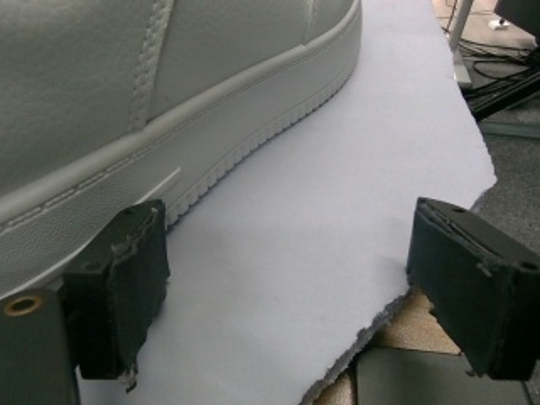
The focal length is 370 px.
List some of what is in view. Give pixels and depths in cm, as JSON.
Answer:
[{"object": "white sneaker", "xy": [68, 118], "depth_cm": 7.0}]

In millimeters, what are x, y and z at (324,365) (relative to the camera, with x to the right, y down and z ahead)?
(13, 38, 87)

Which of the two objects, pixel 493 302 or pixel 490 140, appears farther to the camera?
pixel 490 140

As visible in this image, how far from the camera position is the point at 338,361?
88 millimetres

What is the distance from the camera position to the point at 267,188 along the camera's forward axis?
12.9 cm

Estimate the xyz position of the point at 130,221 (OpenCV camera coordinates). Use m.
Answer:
(-0.029, 0.004, 0.074)

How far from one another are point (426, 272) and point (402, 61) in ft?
0.495

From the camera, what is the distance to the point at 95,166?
0.261ft

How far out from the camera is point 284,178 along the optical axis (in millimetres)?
133

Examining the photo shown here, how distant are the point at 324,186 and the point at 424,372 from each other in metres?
0.064

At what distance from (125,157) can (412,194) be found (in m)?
0.093

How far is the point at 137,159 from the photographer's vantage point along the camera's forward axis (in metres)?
0.089

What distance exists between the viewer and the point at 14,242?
2.74 inches

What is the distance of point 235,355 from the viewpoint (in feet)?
0.289

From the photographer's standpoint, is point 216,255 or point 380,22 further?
point 380,22

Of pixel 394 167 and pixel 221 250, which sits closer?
pixel 221 250

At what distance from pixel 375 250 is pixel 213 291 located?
0.162ft

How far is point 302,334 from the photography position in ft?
0.302
